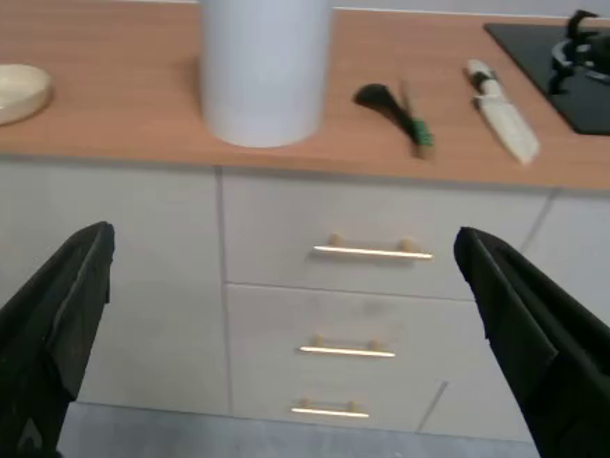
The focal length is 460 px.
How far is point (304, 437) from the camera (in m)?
1.06
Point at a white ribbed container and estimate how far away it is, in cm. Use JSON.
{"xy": [266, 35], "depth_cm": 44.7}
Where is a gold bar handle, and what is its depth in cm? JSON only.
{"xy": [410, 251], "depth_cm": 62.2}
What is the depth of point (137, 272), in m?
0.71
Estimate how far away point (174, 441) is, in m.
1.05
